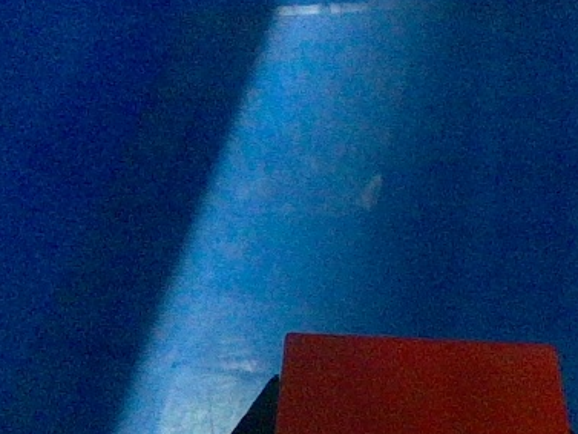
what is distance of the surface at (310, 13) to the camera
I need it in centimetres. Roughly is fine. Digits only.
32
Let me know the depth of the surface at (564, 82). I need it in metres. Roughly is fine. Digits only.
0.27
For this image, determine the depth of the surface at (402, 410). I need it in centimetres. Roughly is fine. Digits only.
7
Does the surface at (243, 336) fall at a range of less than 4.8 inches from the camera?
nope
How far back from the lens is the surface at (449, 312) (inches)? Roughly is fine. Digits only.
9
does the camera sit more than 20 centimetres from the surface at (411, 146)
yep
